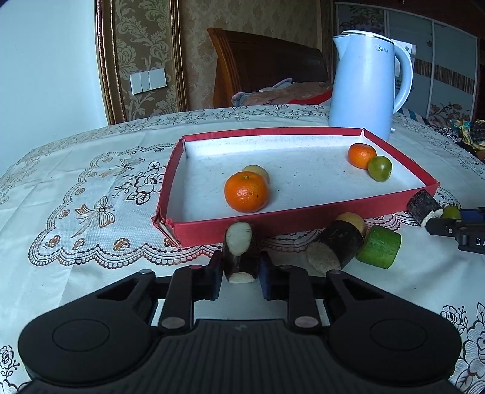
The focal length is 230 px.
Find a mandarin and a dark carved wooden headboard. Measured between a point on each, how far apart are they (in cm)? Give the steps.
Mandarin: at (246, 190), depth ≈ 20.6 cm
Dark carved wooden headboard: at (251, 62), depth ≈ 119.8 cm
Offset in the image plane ≈ 84.2 cm
Depth offset = 119.8 − 20.6 = 99.2 cm
Total distance = √(offset in the image plane² + depth offset²) = √(84.2² + 99.2²) = 130.1 cm
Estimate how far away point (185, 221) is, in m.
0.215
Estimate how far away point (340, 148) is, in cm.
34.9
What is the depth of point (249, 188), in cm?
20.6
